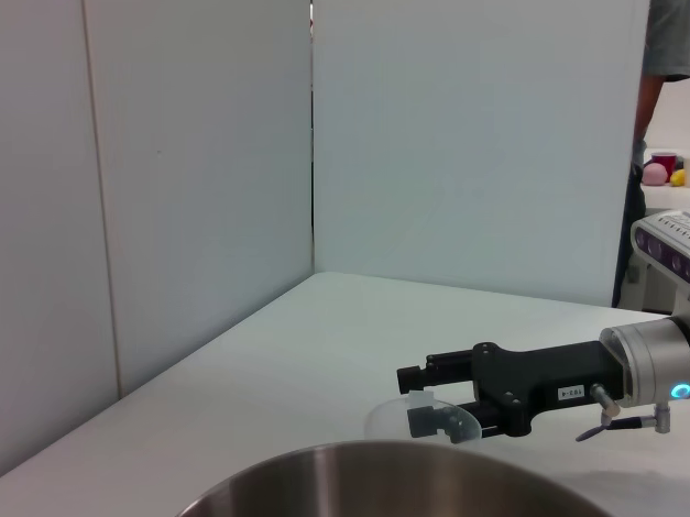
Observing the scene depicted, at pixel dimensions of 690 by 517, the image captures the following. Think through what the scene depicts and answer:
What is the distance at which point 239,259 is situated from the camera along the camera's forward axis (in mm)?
763

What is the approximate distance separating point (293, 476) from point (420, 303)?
1.695 feet

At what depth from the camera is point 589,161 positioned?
0.788 metres

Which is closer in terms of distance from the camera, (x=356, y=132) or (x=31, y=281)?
(x=31, y=281)

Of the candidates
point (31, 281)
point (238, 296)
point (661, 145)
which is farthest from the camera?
point (661, 145)

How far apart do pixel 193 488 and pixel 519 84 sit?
57.6cm

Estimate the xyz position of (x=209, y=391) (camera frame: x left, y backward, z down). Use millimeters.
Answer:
(123, -609, 121)

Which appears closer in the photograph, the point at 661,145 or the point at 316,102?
the point at 316,102

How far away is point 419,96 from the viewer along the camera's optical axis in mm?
834

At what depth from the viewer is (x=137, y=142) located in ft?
1.916

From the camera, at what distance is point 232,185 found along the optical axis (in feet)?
2.399

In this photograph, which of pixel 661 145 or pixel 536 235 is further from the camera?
pixel 661 145

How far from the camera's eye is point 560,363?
43.4cm

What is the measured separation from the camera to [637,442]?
1.733 feet

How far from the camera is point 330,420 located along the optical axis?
55.8cm

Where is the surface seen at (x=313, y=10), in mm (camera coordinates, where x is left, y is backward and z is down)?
(40, -848, -312)

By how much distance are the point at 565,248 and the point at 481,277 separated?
0.110 meters

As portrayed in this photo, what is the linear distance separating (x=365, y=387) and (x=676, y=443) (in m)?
0.254

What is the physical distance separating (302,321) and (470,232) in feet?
0.829

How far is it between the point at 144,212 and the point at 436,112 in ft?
1.304

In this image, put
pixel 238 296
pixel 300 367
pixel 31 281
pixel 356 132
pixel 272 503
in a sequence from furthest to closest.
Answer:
pixel 356 132
pixel 238 296
pixel 300 367
pixel 31 281
pixel 272 503

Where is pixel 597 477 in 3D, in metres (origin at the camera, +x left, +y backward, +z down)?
(-0.179, -0.483, 0.156)

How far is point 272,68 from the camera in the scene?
30.63 inches
